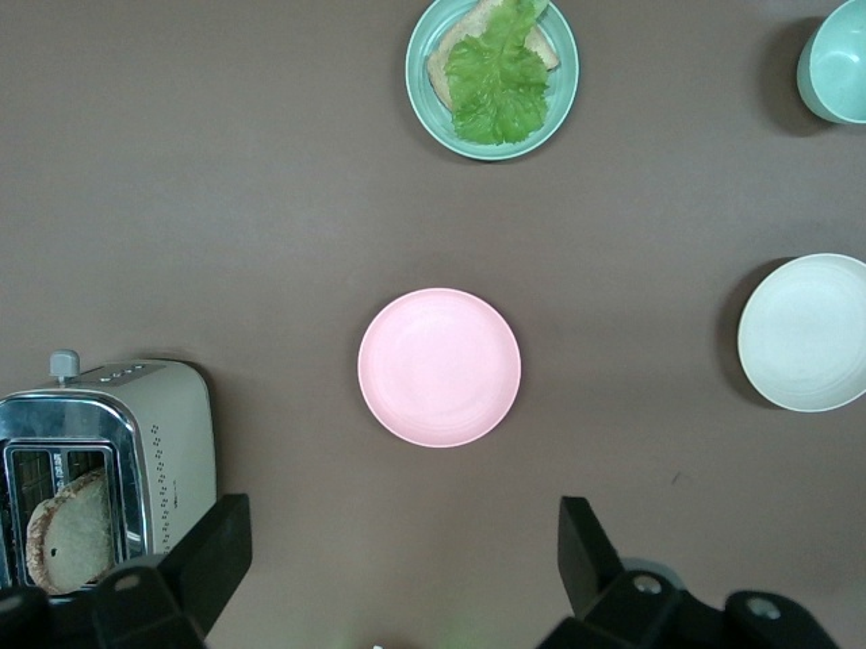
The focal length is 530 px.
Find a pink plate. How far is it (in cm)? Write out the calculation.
Pixel: (440, 354)
Endpoints: (359, 367), (520, 367)
Span in the image = 520 - 359 = 161 px
Actual span ≈ 20.0 cm
Depth = focal length · actual span / span in the image = 530 · 20.0 / 161 = 65.8 cm
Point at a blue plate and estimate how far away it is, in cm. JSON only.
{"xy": [560, 73], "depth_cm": 61.2}
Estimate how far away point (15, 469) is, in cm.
50.8
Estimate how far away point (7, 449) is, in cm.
50.0
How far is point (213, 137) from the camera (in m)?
0.632
